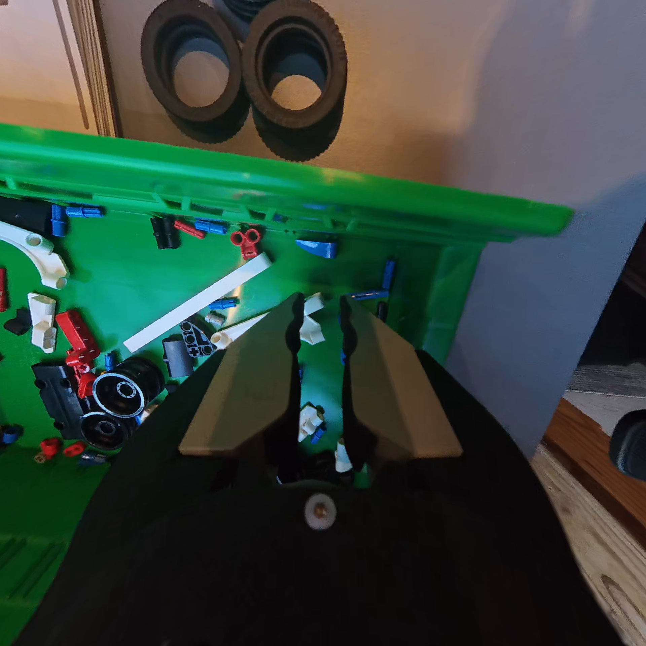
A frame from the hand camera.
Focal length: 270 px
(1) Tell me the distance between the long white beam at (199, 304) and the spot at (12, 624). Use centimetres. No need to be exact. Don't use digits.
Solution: Seventeen centimetres
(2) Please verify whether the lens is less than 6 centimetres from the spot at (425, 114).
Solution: No
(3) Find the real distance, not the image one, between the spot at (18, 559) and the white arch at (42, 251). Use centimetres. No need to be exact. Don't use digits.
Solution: Seventeen centimetres
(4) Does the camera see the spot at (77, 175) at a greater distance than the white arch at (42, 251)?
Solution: No
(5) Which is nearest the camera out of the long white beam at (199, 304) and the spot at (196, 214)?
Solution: The spot at (196, 214)
